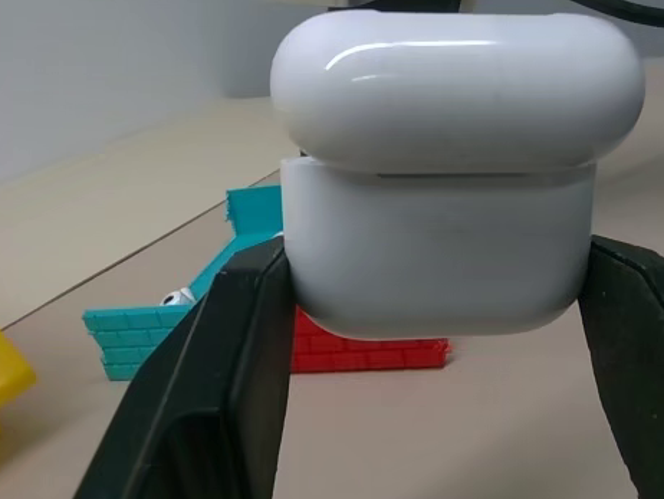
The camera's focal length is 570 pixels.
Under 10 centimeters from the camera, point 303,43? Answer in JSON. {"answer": true}
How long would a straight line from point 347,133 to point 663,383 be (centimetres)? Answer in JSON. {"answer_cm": 4.9}
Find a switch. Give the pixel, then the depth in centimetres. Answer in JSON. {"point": null, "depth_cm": null}
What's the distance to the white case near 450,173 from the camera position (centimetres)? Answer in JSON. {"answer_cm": 7.7}
